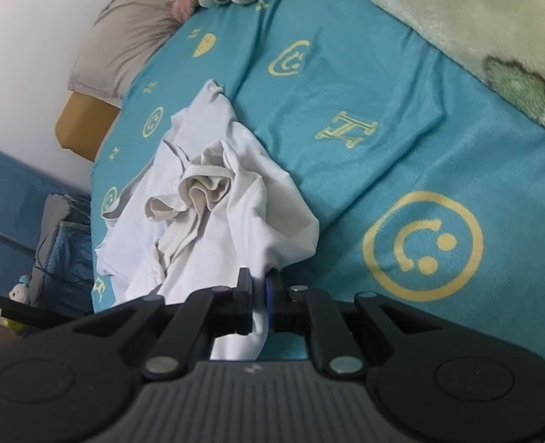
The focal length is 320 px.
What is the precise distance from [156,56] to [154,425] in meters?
0.935

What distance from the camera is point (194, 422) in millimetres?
43

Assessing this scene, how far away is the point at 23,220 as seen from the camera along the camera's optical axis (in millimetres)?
1065

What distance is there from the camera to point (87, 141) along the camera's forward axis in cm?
95.7

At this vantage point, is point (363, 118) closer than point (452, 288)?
No

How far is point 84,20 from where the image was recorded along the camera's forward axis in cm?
81.3

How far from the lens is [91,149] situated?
98.2 centimetres

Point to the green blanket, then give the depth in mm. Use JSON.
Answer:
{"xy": [461, 0], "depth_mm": 159}

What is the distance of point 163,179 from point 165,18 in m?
0.706

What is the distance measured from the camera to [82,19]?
806 millimetres

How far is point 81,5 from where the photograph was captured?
2.534 ft

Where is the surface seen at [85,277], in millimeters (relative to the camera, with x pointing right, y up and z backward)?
(-658, -212, -968)

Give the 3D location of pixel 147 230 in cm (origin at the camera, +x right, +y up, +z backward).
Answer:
(-15.2, -1.3, -36.4)

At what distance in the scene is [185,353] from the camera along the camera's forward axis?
62mm

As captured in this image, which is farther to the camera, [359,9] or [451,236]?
[359,9]

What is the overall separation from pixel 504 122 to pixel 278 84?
10.91 inches

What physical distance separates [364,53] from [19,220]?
4.726 ft

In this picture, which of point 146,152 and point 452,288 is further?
point 146,152
